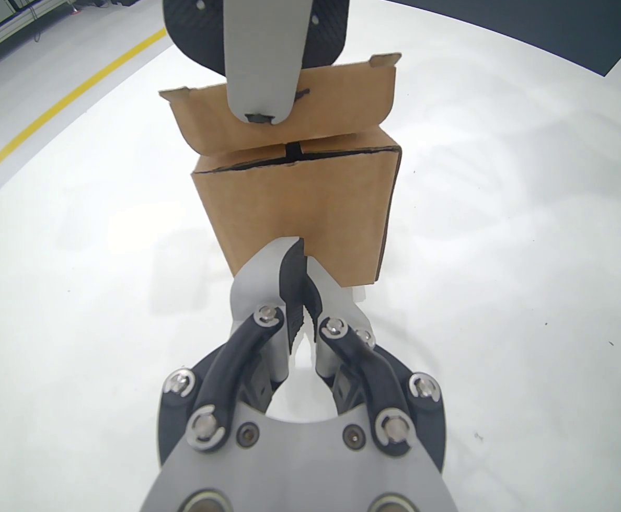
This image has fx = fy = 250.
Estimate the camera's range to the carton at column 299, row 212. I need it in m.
0.119
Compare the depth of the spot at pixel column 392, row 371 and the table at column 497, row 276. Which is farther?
table at column 497, row 276
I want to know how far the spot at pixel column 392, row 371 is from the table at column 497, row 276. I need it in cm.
16.4
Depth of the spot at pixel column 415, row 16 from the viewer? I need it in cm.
35.4
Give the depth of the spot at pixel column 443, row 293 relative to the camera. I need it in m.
0.179
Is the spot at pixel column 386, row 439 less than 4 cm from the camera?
No.
